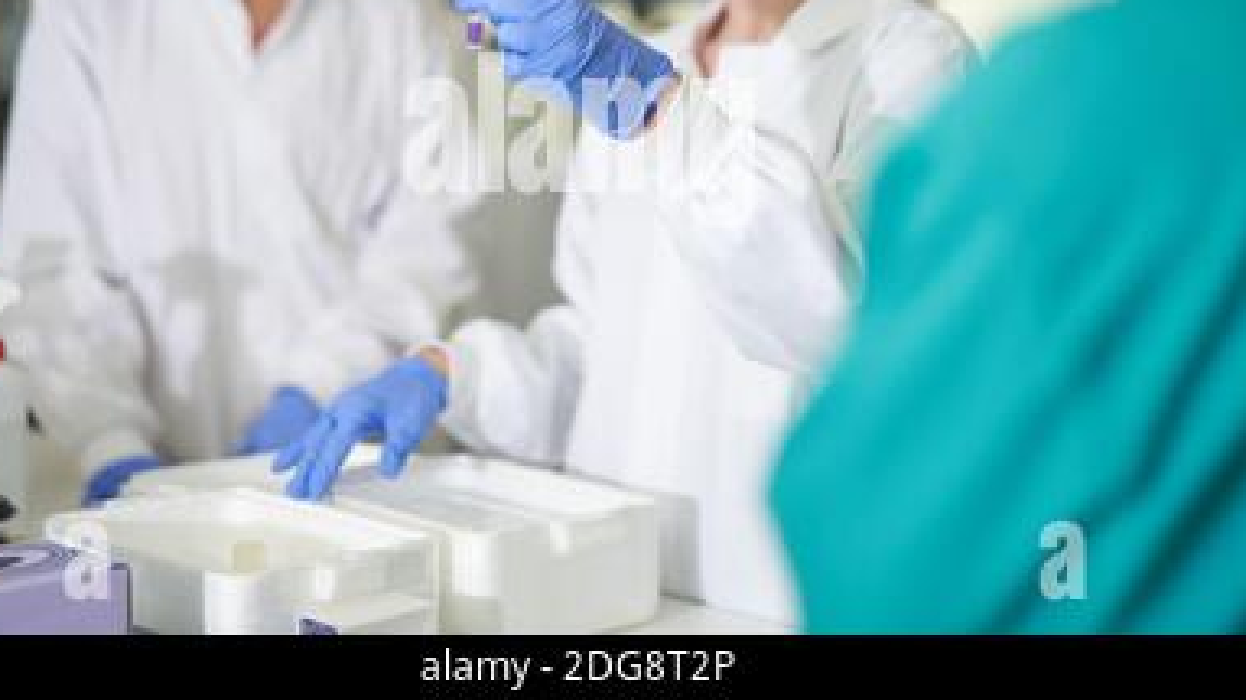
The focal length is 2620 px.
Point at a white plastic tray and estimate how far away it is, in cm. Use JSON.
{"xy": [496, 538], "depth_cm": 187.9}
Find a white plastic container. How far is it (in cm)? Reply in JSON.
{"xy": [261, 564], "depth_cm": 190.6}
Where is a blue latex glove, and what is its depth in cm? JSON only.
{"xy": [574, 53], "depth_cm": 185.5}
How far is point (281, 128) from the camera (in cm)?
262.3
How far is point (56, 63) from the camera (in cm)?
255.8
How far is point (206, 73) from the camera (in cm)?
262.7
